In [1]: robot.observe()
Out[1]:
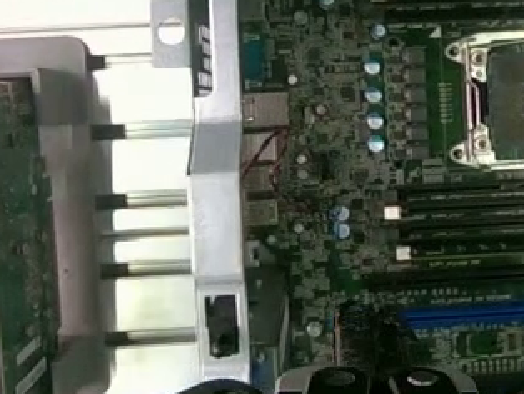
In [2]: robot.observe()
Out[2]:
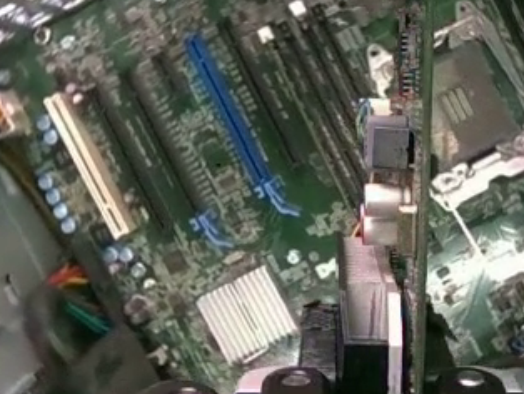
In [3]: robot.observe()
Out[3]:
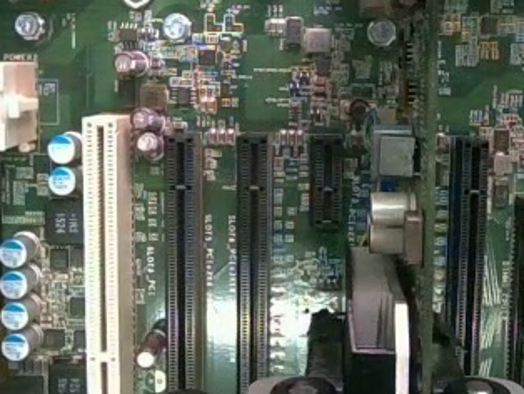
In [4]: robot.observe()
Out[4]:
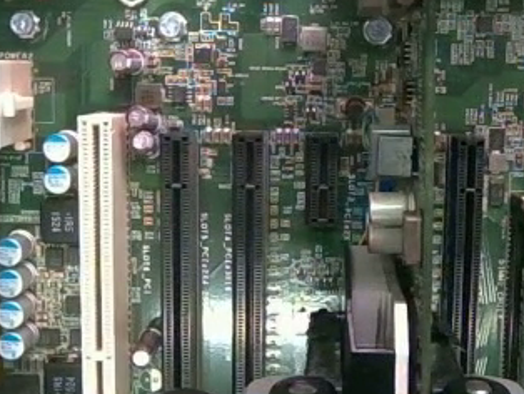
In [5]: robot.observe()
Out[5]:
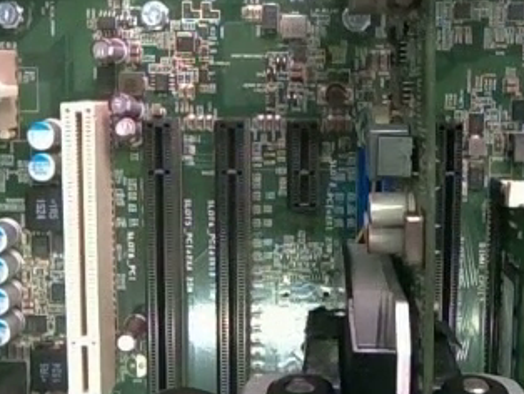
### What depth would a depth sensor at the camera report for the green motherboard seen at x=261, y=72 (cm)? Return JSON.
{"estimate_cm": 19.1}

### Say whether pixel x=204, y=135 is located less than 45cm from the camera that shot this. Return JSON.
{"estimate": true}

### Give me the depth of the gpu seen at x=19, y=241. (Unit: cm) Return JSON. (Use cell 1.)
{"estimate_cm": 33.2}

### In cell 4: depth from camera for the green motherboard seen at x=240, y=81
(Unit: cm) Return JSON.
{"estimate_cm": 18.9}

